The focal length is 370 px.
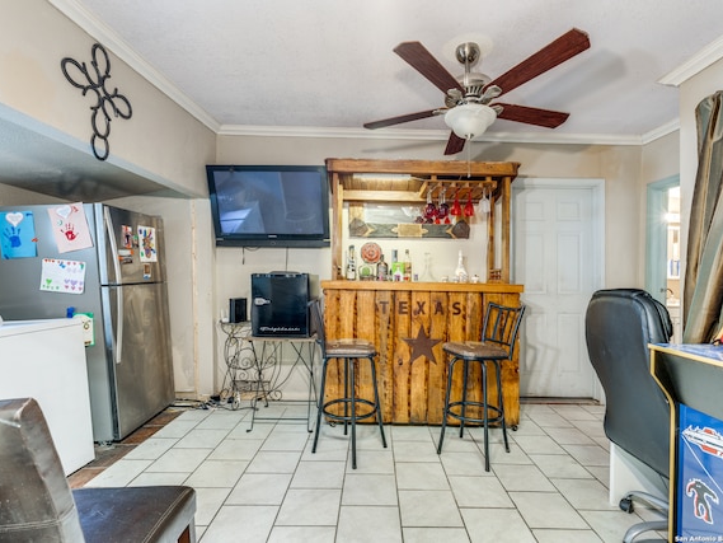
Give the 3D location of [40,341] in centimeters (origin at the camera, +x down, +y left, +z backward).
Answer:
(39, 180, -214)

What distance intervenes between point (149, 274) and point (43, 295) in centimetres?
66

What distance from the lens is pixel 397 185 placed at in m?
3.37

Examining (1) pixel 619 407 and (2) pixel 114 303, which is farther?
(2) pixel 114 303

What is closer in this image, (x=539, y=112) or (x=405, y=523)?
(x=405, y=523)

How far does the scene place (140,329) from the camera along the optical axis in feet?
9.57

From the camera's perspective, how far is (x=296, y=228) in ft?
10.9

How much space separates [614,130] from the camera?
3.24 meters

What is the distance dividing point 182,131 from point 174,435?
2.33 m

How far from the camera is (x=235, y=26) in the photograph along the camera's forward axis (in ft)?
6.56

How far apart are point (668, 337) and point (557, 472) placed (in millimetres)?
1296

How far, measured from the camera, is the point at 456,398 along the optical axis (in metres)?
2.85

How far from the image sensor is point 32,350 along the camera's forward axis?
209 cm

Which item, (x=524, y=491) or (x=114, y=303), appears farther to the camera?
(x=114, y=303)

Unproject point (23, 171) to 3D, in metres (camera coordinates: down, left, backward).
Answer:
(-0.69, 2.31, -2.62)

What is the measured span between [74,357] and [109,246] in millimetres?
766

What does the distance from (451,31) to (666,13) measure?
1072 millimetres

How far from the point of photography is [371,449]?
251cm

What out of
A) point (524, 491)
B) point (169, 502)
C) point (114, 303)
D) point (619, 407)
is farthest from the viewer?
point (114, 303)

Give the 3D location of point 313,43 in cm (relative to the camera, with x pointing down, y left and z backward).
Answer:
(-132, 28, -214)

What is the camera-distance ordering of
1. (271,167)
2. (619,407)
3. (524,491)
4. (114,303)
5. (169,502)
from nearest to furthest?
(169,502) → (619,407) → (524,491) → (114,303) → (271,167)

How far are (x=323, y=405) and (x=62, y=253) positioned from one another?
2.08 metres

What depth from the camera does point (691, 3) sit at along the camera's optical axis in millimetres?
1720
